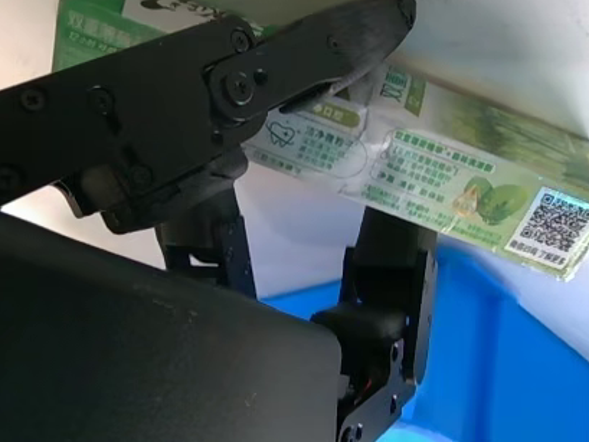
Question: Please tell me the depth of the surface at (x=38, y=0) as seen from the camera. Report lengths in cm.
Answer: About 16.2 centimeters.

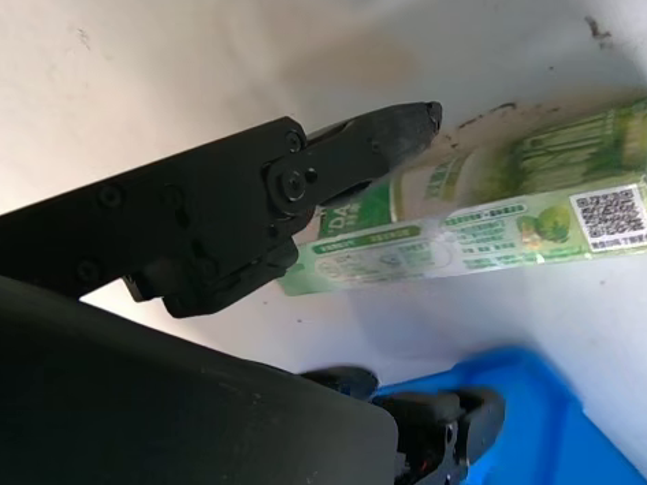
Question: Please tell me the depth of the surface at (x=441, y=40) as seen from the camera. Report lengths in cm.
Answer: About 15.4 centimeters.

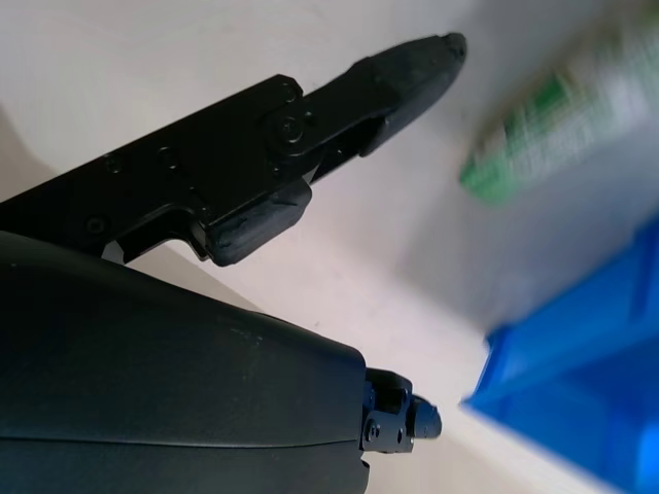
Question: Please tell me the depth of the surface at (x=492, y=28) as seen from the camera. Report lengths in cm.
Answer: About 18.5 centimeters.

